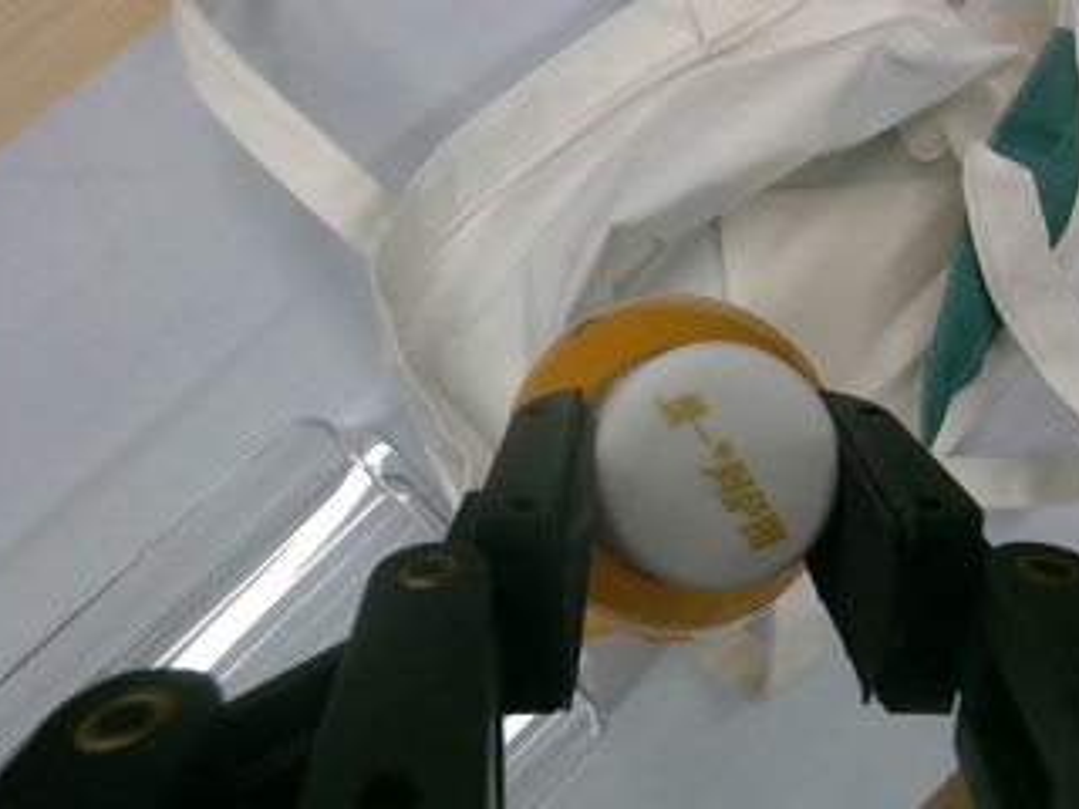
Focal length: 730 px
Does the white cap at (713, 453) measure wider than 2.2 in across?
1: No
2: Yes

1: No

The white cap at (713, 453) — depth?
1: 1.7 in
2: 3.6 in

2: 3.6 in

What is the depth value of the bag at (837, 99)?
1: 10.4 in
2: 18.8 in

1: 10.4 in

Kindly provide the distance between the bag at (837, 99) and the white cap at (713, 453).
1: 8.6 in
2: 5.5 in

1: 8.6 in

